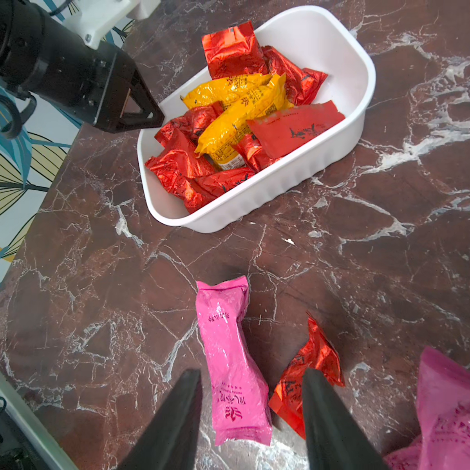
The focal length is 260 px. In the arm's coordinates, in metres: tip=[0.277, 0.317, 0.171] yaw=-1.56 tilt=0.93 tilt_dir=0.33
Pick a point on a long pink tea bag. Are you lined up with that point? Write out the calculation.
Long pink tea bag: at (229, 358)
Going straight down, the gripper lands at: (319, 365)
Error right in the picture ≈ -0.073 m
Error up in the picture ≈ 0.004 m
Picture right, in the arm's axes = (cos(yaw), sin(yaw)) = (cos(-1.56), sin(-1.56)) = (0.011, -1.000)
Picture up, in the arm's axes = (-sin(yaw), cos(yaw)) = (1.000, 0.011)
Move = error right × picture right + error up × picture up = -0.073 × (0.011, -1.000) + 0.004 × (1.000, 0.011) = (0.003, 0.073) m
Goal = tip + move = (0.277, 0.317) + (0.003, 0.073) = (0.280, 0.390) m
Distance to move = √(0.003² + 0.073²) = 0.073 m
Lined up (within 0.02 m)? 0.073 ≥ 0.02, so no
